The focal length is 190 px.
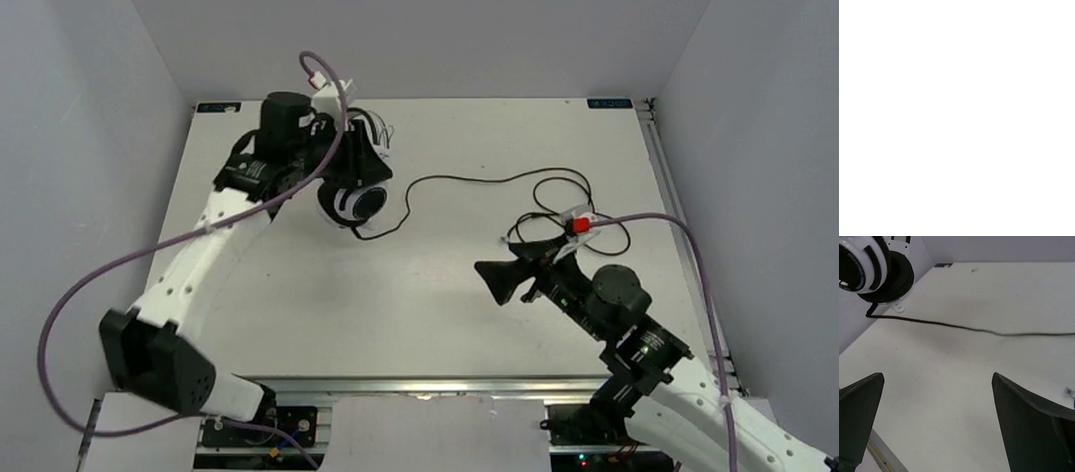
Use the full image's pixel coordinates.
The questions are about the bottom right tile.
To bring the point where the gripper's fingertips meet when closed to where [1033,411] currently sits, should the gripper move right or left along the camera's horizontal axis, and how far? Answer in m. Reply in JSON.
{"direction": "right", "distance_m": 0.048}

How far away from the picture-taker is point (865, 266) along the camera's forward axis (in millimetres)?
236

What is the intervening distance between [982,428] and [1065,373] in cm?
19.3

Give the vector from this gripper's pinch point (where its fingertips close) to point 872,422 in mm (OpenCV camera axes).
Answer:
(-42, 28, -23)

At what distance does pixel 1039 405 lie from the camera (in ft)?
0.28

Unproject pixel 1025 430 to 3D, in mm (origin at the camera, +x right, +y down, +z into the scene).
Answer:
(32, 36, 92)

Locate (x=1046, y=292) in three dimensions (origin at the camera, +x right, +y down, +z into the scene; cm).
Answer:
(24.6, -16.9, 54.3)

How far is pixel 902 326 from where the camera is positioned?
0.69 m

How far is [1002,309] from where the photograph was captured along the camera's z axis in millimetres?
563

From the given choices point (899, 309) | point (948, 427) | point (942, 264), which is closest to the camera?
point (899, 309)

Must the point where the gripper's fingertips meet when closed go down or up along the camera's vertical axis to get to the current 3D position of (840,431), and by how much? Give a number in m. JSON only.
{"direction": "down", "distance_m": 0.018}

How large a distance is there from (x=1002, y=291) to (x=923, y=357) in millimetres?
322

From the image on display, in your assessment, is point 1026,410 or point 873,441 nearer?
point 1026,410

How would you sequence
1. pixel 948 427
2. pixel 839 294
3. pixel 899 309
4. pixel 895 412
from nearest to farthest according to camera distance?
pixel 899 309, pixel 948 427, pixel 895 412, pixel 839 294

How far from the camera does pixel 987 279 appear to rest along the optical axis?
2.261 ft

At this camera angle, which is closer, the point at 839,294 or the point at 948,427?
the point at 948,427

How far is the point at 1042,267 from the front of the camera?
62.2cm

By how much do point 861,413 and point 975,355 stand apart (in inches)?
15.56

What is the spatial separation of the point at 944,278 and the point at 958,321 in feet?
1.04

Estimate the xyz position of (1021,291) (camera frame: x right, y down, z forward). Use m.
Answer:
(0.190, -0.184, 0.583)

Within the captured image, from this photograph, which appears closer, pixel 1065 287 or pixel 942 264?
pixel 1065 287

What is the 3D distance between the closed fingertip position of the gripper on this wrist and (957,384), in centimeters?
30.8

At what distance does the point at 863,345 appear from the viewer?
0.71m

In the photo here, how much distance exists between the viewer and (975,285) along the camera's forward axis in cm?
69.2

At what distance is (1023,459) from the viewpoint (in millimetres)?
95

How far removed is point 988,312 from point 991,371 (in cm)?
20.7
